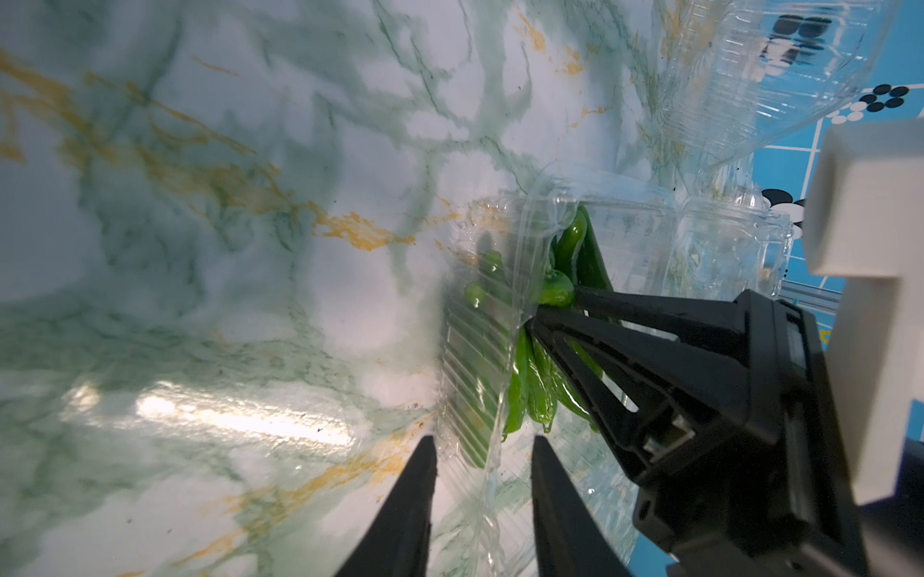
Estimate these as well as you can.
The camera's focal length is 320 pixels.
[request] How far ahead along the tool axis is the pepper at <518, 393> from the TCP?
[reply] Around 6.2 cm forward.
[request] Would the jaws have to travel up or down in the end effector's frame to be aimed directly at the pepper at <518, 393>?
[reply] Shift down.
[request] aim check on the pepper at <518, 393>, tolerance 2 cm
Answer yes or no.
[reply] no
